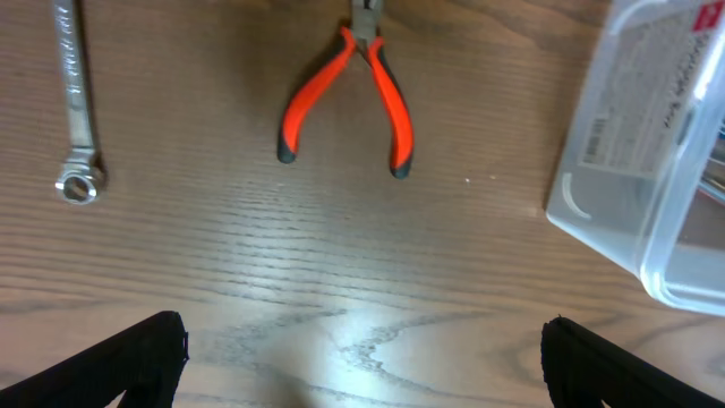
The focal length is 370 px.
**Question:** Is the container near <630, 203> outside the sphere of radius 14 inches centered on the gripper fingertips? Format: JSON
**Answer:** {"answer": false}

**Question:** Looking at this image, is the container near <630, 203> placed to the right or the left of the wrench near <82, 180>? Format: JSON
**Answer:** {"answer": "right"}

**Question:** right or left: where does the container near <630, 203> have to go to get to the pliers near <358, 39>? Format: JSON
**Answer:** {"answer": "left"}

